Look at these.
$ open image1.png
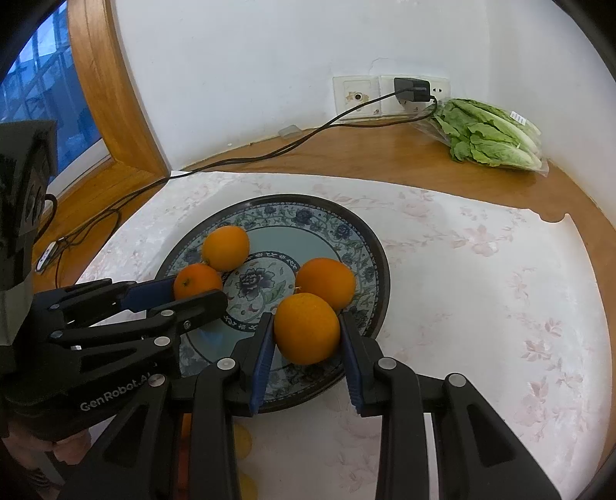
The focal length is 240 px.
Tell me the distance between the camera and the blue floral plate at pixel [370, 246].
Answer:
~6.2 inches.
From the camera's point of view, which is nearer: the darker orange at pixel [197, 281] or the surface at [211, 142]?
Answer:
The darker orange at pixel [197, 281].
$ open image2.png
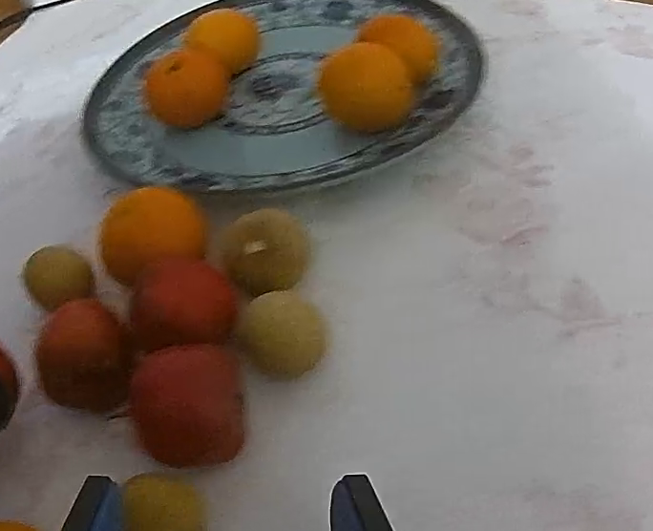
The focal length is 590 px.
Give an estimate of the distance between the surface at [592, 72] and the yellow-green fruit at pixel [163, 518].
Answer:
~10.0 inches.
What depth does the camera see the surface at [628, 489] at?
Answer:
~5.1 inches.
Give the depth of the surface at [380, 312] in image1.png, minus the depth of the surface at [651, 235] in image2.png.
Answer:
-2.3 inches.
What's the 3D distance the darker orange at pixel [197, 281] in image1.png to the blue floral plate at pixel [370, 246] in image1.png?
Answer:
~4.6 inches.
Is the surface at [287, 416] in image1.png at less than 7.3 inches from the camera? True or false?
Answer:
True.
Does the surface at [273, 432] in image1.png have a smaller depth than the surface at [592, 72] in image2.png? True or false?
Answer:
True.
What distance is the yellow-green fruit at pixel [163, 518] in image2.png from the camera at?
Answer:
~4.8 inches.
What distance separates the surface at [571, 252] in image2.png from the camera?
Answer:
~7.1 inches.
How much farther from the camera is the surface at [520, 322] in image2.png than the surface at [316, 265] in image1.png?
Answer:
1.3 inches.
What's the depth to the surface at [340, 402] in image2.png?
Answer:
~6.2 inches.
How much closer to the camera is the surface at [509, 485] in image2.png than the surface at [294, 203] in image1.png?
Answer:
2.7 inches.
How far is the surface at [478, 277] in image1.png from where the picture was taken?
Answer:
~5.6 inches.
